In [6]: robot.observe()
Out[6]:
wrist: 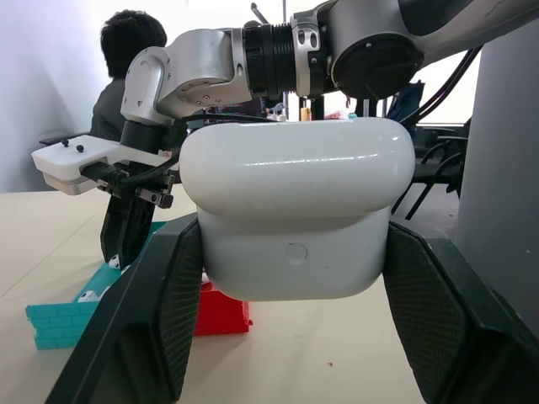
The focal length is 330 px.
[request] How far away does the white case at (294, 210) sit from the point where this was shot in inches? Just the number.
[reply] 3.0
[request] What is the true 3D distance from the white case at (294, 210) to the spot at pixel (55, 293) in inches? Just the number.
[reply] 13.4
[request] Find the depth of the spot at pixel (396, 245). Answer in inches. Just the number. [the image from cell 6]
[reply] 3.4
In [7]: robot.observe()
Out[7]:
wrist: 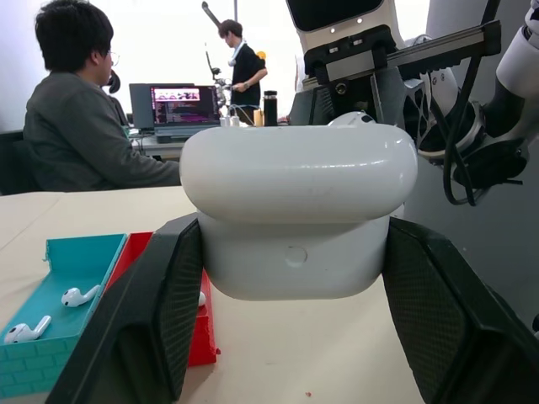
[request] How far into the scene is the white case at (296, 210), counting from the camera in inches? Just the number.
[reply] 2.9
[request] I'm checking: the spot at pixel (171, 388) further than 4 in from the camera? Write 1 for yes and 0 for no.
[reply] 0
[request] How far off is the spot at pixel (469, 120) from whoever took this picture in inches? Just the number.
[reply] 12.4
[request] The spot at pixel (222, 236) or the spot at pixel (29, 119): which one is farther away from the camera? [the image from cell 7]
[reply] spot at pixel (29, 119)
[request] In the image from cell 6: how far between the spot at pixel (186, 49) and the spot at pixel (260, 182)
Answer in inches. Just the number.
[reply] 9.5
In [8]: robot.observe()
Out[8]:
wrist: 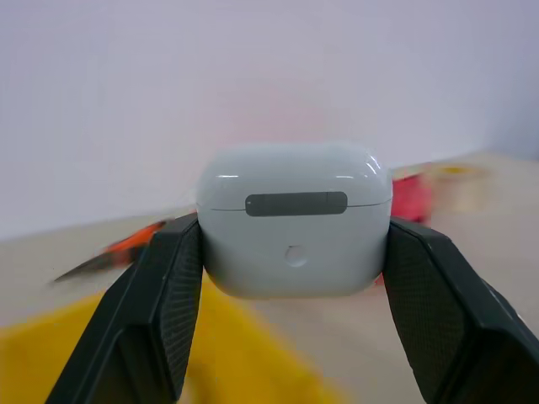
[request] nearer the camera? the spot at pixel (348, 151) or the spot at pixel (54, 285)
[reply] spot at pixel (348, 151)
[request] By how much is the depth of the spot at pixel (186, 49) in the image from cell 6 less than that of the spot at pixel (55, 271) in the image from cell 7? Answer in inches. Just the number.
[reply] 3.7
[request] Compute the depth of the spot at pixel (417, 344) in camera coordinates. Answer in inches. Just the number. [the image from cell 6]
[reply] 2.8
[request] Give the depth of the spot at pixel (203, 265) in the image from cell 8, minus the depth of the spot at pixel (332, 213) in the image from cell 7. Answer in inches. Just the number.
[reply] 0.9
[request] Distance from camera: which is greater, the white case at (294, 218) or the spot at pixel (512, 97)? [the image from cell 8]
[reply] spot at pixel (512, 97)
